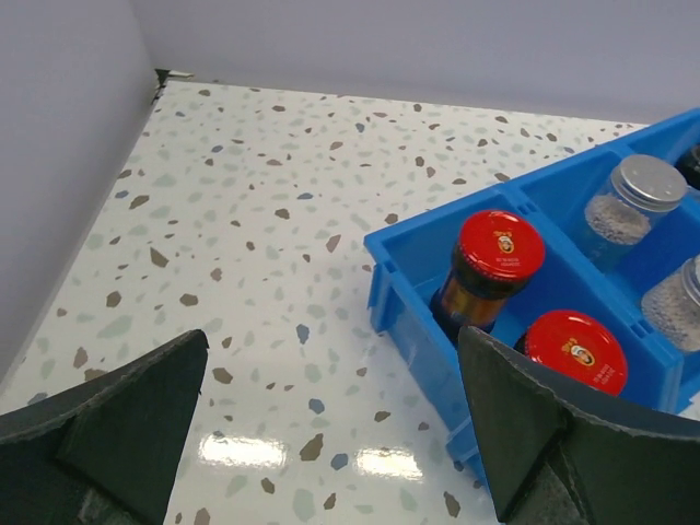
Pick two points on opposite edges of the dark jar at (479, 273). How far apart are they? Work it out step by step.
Physical size ≈ 5.6 cm
Endpoints: (453, 252), (509, 296)
Size in the image = √((509 − 453)² + (296 − 252)²) = 71 px
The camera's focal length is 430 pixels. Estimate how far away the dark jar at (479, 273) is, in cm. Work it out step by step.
Depth = focal length × physical size / size in the image = 430 × 5.6 / 71 = 33.9 cm
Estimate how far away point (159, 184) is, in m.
0.523
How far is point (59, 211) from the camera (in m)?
0.474
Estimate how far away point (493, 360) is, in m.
0.112
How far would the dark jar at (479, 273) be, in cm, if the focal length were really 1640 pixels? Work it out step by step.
Depth = focal length × physical size / size in the image = 1640 × 5.6 / 71 = 129.4 cm
